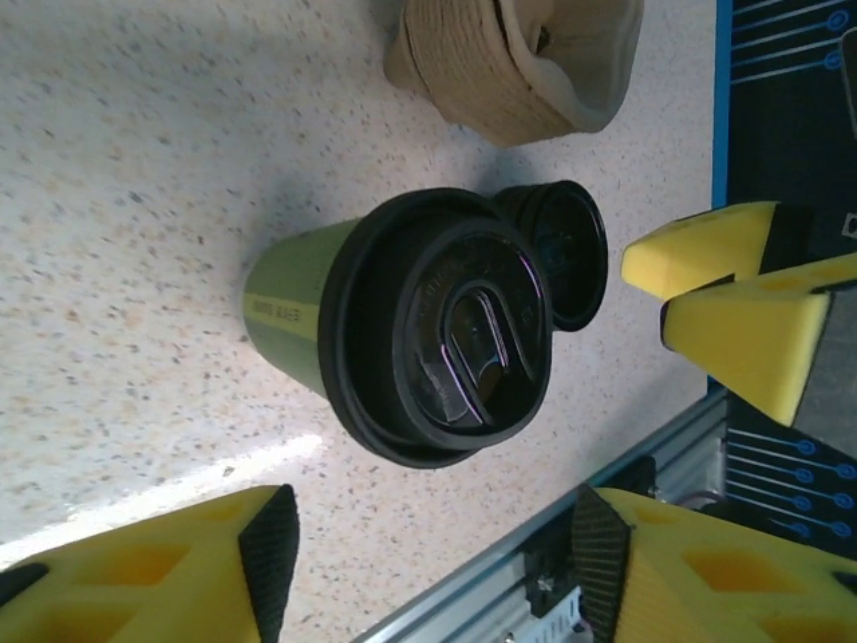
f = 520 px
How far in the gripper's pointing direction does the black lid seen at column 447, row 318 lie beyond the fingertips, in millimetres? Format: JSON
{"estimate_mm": 66}
